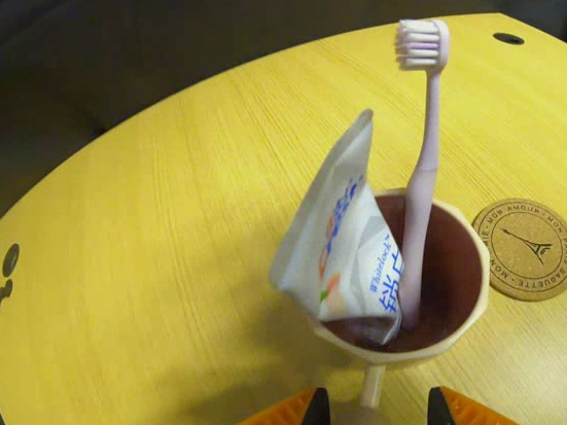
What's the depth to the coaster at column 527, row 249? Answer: about 18.3 cm
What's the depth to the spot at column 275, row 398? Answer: about 17.7 cm
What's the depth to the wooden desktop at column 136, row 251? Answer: about 27.8 cm
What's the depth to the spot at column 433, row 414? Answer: about 10.6 cm
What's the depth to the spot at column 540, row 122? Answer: about 24.8 cm
